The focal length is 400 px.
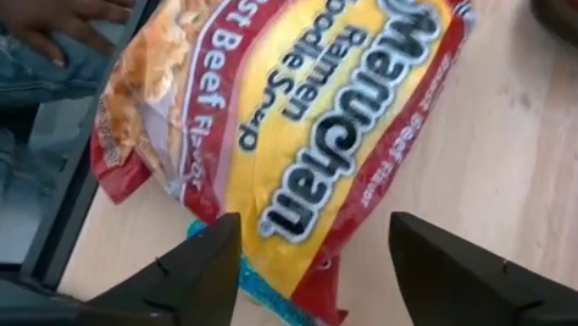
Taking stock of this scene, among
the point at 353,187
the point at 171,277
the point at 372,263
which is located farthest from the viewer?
the point at 372,263

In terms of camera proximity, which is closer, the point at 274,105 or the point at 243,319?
the point at 274,105

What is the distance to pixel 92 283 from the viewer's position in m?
0.150

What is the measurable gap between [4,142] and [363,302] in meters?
0.476

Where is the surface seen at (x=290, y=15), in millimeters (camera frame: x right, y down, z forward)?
(0, -47, 124)

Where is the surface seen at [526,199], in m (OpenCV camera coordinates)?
(0.082, 0.013, 0.138)

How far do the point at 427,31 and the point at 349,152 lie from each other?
0.046 metres

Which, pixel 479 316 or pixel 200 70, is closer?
pixel 479 316

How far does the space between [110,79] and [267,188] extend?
73 millimetres

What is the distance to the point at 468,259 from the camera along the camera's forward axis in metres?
0.076

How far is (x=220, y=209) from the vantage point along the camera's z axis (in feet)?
0.384

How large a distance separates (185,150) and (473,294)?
86mm

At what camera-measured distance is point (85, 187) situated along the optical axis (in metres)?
0.161

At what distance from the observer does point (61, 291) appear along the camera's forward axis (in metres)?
0.151

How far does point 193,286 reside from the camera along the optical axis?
0.065 meters

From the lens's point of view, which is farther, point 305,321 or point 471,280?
point 305,321

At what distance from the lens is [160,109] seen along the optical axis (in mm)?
125

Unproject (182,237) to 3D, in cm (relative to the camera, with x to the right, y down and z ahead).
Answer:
(-4.1, 2.8, 15.0)

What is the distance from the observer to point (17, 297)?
0.145 metres

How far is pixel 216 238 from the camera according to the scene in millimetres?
85

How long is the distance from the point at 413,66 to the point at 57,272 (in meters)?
0.153

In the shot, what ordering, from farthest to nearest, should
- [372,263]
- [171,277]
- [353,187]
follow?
1. [372,263]
2. [353,187]
3. [171,277]

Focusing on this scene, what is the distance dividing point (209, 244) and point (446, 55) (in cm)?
9.4
